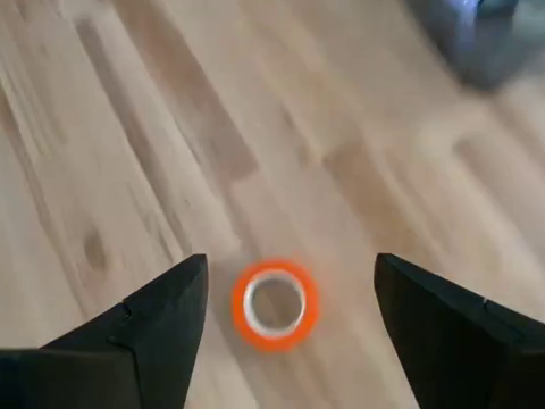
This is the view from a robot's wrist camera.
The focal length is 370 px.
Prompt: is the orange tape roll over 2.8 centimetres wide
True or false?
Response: true

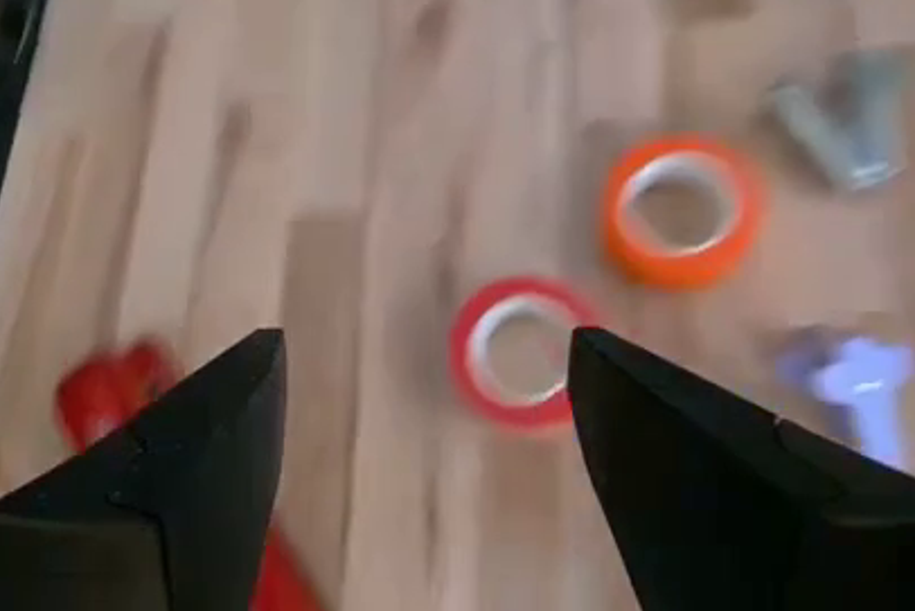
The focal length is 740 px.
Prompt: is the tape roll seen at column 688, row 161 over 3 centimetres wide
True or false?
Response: true

